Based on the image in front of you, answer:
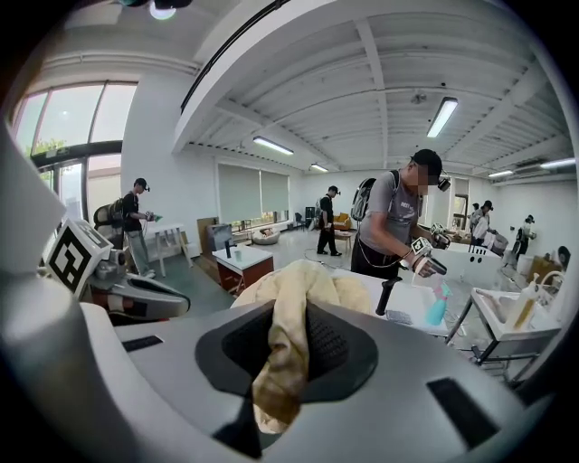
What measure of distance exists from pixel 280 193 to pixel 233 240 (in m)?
2.822

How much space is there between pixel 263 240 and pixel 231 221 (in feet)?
3.814

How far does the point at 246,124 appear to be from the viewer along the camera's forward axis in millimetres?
2222

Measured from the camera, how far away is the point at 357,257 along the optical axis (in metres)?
1.024

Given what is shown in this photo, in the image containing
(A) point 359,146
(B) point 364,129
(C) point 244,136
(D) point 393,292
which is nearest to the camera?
(D) point 393,292

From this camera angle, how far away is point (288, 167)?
5614 mm

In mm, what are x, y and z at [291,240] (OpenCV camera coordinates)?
(35, 313, 4484)

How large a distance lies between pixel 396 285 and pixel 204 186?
410.1 centimetres

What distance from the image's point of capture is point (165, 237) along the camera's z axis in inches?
84.00

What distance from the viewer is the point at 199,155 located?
2.850m

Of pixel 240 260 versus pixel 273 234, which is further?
pixel 273 234

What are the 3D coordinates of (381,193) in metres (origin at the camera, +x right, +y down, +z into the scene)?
(0.569, -0.236, 0.751)

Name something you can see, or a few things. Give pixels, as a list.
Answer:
- clothing (311, 280)

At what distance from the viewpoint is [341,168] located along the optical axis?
17.079ft

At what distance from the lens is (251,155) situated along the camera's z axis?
4016 mm

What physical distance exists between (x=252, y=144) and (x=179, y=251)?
325.2 centimetres

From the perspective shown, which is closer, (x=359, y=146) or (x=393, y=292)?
(x=393, y=292)

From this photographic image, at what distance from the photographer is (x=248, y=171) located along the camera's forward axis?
4183 mm
